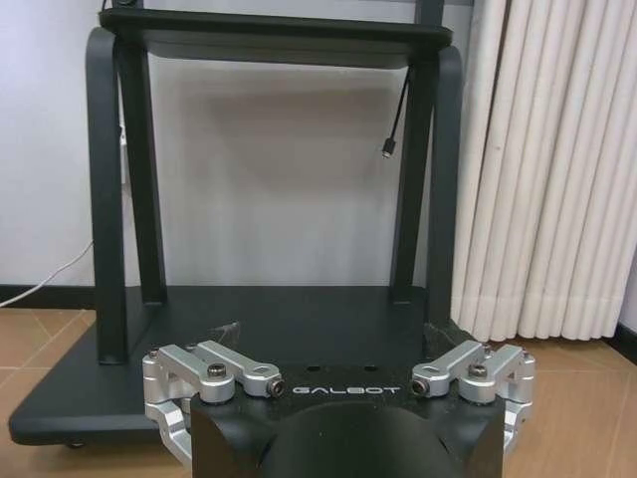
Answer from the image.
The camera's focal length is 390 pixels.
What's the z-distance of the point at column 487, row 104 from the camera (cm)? about 69.8 centimeters
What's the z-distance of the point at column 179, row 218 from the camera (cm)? about 89.0 centimeters
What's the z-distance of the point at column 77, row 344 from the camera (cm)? about 65.1 centimeters
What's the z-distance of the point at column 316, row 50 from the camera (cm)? about 61.5 centimeters
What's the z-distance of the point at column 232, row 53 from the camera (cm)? about 66.4 centimeters
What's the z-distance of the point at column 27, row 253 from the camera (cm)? about 90.7 centimeters
